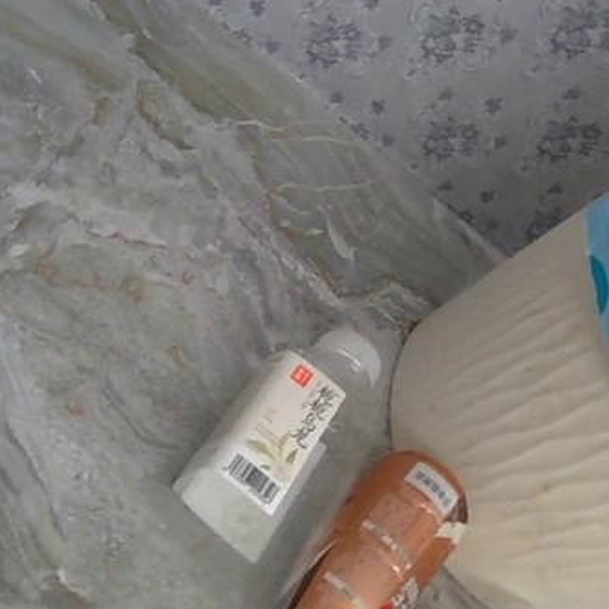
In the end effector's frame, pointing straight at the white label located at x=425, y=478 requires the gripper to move down.
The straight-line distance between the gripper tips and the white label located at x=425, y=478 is 286 mm.
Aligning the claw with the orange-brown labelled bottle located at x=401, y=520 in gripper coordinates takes 40 mm right and 186 mm down.
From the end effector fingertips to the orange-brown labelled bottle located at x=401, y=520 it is 272 mm.
